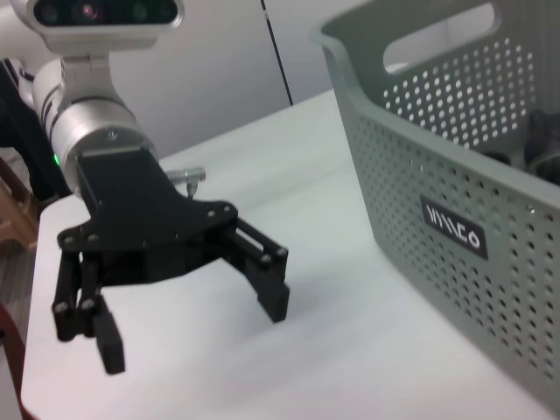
Tell which is farther away: the surface at [44, 402] or the surface at [129, 204].
The surface at [44, 402].

What's the distance from my viewpoint to the surface at [470, 288]?
Approximately 316 millimeters.

How much more distant from the viewpoint is the surface at [451, 107] than the surface at [446, 200]?
Approximately 181 millimeters.

